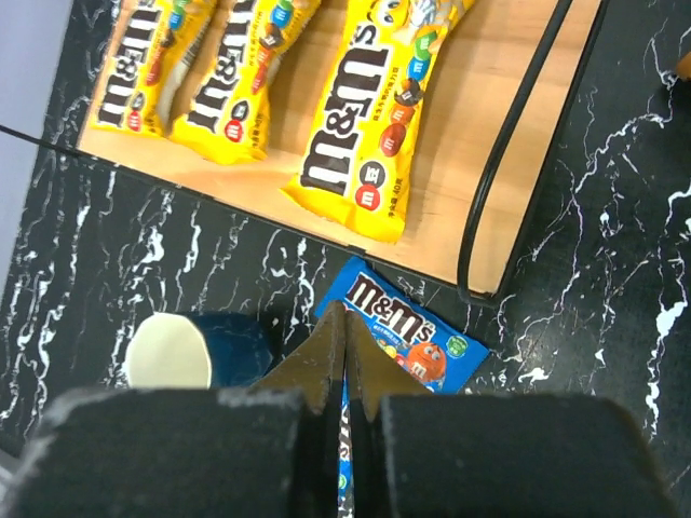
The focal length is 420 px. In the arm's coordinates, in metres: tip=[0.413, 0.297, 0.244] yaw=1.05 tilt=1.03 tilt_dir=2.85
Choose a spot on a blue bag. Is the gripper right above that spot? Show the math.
Blue bag: pixel (416, 336)
Where the gripper would land: (444, 316)
Offset right in the picture ~ -0.020 m
Offset up in the picture ~ -0.016 m
Picture right, in the arm's axes = (cos(yaw), sin(yaw)) = (cos(1.05), sin(1.05)) = (0.498, 0.867)
Picture up, in the arm's axes = (-sin(yaw), cos(yaw)) = (-0.867, 0.498)
Move = offset right * picture right + offset up * picture up = -0.020 * (0.498, 0.867) + (-0.016) * (-0.867, 0.498) = (0.004, -0.025) m
Target = tip + move = (0.413, 0.297) + (0.004, -0.025) = (0.417, 0.272) m
Length of the move = sqrt(0.004**2 + (-0.025)**2) = 0.025 m
Lined up (within 0.02 m)? 0.025 >= 0.02, so no
